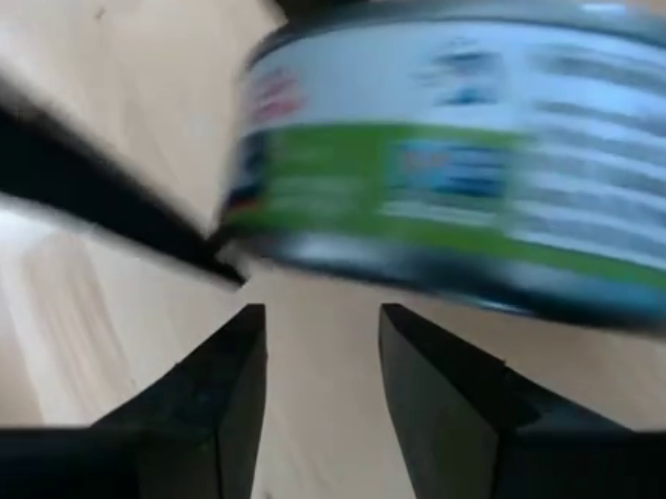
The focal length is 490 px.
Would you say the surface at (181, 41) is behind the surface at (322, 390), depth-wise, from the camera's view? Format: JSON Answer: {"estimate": true}
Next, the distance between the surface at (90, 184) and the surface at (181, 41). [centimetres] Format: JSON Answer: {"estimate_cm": 12.0}
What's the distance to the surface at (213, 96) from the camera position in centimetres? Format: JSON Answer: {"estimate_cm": 16.9}
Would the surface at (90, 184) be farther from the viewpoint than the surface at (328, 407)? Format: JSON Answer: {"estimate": false}
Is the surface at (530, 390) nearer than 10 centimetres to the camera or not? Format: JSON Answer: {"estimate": true}
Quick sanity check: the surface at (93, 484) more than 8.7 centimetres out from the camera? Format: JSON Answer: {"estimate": false}
